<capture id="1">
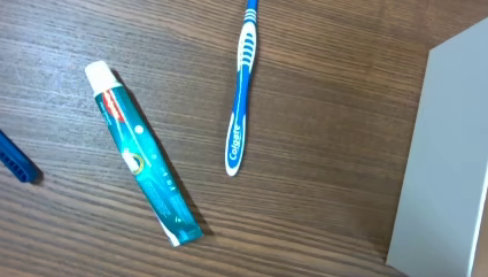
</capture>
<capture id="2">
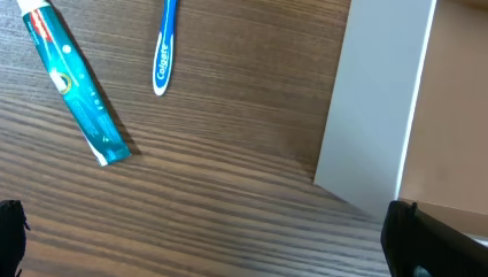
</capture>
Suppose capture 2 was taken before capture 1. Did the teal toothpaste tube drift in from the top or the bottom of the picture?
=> The top.
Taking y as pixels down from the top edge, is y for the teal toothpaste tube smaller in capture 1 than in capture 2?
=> No.
